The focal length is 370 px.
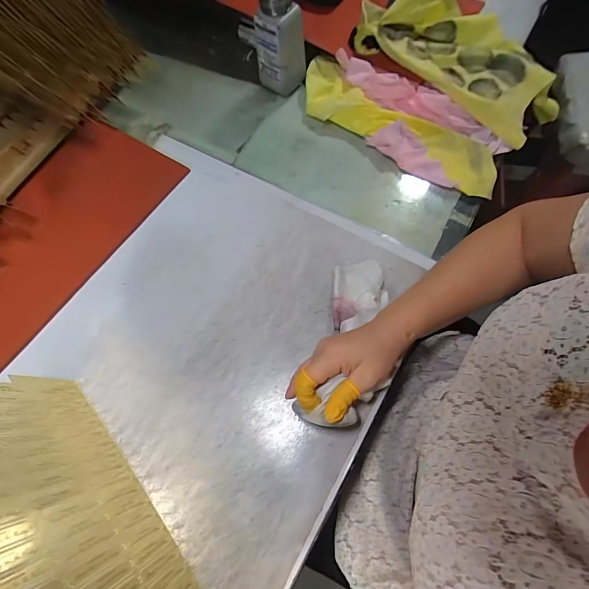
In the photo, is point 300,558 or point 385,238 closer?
point 300,558

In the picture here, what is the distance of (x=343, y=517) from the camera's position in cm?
45.9

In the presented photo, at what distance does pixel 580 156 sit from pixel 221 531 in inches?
39.06

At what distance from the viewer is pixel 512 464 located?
0.212 m

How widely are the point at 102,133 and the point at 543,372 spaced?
1.980 feet

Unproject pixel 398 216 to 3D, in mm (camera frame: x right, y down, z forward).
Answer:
(134, -99, 477)

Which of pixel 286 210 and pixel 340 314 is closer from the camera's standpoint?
pixel 340 314

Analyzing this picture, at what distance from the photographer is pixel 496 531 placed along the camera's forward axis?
18.4cm

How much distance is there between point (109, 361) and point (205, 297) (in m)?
0.127

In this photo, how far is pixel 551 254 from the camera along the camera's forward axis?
34.3cm

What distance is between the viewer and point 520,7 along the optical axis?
0.539 m

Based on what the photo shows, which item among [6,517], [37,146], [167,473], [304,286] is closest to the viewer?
[6,517]

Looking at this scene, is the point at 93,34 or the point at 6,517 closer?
the point at 6,517

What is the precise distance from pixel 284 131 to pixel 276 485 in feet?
1.487

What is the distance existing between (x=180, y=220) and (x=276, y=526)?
364 millimetres

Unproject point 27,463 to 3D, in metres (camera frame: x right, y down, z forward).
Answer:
(-0.197, 0.125, 0.275)

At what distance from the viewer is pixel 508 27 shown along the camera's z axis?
0.530 meters

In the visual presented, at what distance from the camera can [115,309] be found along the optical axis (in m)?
0.438

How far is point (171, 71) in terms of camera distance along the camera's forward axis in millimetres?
609

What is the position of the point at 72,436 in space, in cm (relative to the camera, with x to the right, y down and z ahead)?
(-20.4, 13.0, 34.1)

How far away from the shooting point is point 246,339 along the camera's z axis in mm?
421

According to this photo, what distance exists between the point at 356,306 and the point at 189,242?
225mm

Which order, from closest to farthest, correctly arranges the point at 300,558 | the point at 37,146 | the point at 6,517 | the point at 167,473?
1. the point at 6,517
2. the point at 300,558
3. the point at 167,473
4. the point at 37,146
